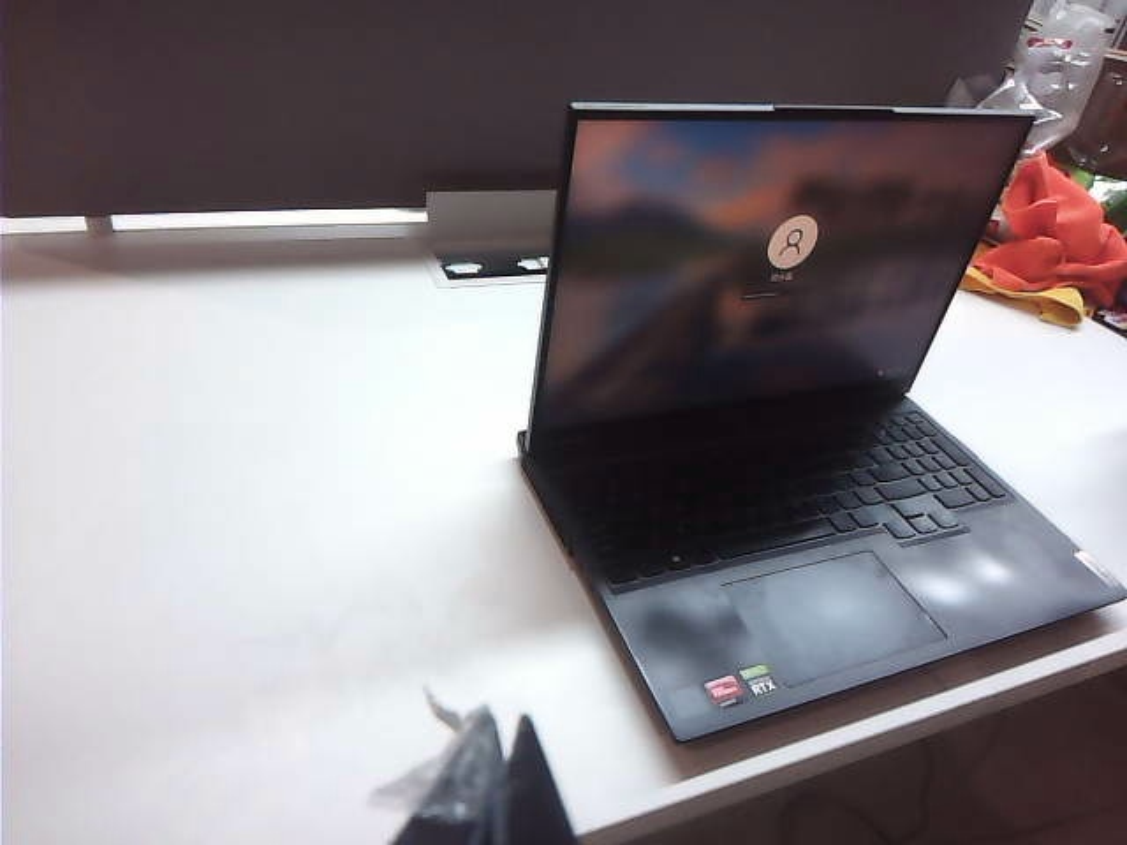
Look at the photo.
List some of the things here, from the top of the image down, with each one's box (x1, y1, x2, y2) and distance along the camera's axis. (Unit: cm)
1. black monitor: [0, 0, 1028, 217]; 71.0 cm
2. clear plastic bag: [977, 2, 1115, 157]; 100.7 cm
3. black laptop: [519, 104, 1125, 739]; 62.3 cm
4. red cloth: [974, 153, 1127, 306]; 95.8 cm
5. yellow cloth: [960, 266, 1090, 327]; 92.2 cm

